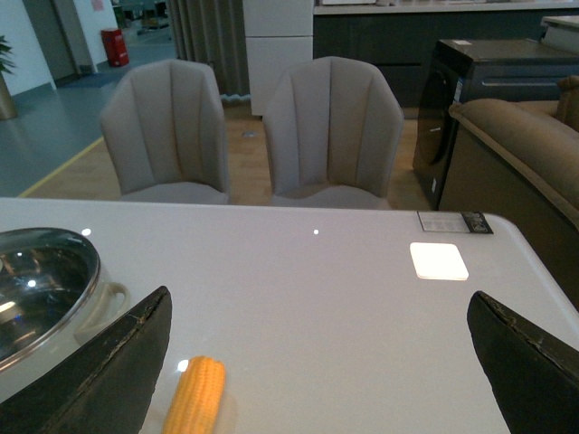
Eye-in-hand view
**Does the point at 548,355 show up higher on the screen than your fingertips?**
No.

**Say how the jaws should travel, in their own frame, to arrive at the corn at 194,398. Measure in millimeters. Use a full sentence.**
My fingers reach the corn at 194,398 once I move 108 mm to the left, 277 mm down and 154 mm forward.

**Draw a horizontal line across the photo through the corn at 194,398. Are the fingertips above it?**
Yes.

